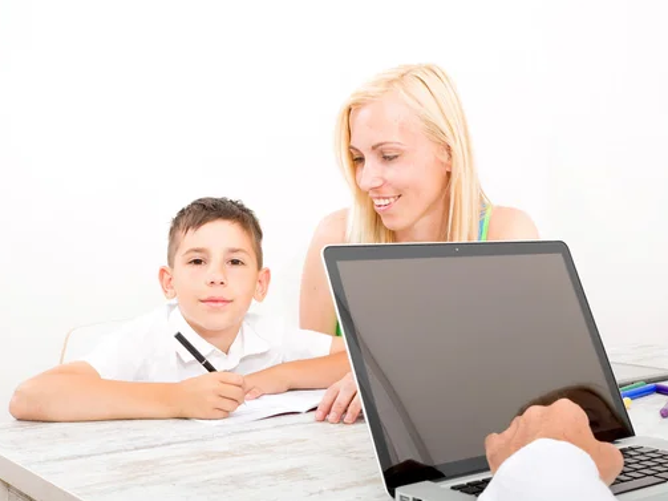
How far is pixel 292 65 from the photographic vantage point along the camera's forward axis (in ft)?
7.76

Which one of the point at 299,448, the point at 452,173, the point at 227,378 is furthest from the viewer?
the point at 452,173

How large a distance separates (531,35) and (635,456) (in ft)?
8.43

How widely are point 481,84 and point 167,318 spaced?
6.17 ft

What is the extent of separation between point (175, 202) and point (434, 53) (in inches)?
43.0

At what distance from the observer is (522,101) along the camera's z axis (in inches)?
120

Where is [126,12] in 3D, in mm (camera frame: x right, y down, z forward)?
(-529, -607, 2052)

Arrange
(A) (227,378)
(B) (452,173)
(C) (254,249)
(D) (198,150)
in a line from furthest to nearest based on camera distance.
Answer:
(D) (198,150), (B) (452,173), (C) (254,249), (A) (227,378)

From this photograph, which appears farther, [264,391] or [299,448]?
[264,391]

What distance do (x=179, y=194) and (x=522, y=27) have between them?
160 centimetres

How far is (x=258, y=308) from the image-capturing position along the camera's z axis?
7.70 ft

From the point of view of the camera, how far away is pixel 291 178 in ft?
7.80

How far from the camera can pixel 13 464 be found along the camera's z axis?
30.2 inches

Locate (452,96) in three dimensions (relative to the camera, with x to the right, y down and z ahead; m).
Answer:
(0.26, -0.35, 1.81)

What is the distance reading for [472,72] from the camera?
112 inches

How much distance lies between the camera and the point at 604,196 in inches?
120

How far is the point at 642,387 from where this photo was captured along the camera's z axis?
113 centimetres

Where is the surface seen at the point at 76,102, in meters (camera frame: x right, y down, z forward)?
(-0.63, -0.36, 1.97)

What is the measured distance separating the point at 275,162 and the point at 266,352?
1032 mm

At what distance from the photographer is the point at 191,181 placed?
2.16m

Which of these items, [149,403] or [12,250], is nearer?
[149,403]

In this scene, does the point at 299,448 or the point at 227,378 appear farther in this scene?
the point at 227,378

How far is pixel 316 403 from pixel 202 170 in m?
1.25
